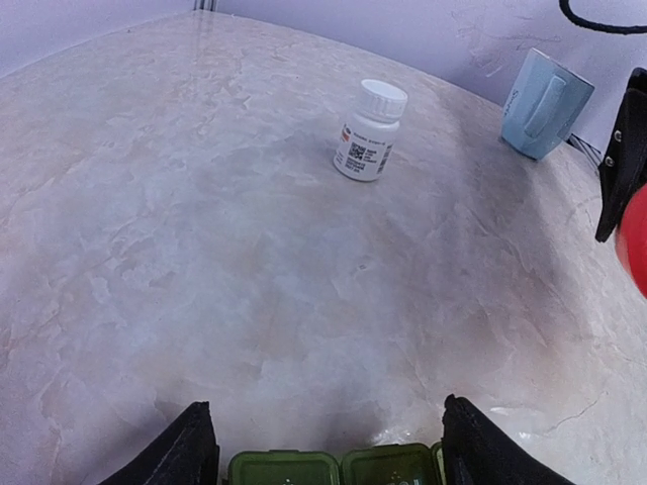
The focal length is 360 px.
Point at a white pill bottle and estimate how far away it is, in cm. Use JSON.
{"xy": [369, 131], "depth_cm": 19.9}
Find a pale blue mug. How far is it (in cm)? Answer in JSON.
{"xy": [549, 96], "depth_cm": 28.3}
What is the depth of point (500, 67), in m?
0.510
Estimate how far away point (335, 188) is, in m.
0.210
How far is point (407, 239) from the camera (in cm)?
19.4
